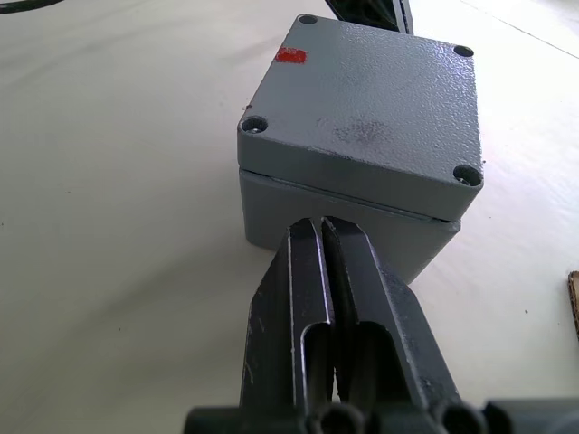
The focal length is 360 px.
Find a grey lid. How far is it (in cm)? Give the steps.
Position in the image: (371, 121)
Edges: (260, 86), (479, 139)
Span in the image = sqrt((479 - 260)**2 + (139 - 86)**2) = 225 px
True span ~ 6.5 cm
Distance = focal length * true span / span in the image = 360 * 6.5 / 225 = 10.4 cm
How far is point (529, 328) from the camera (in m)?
0.129
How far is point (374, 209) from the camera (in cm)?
10.2
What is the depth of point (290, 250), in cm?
8.4
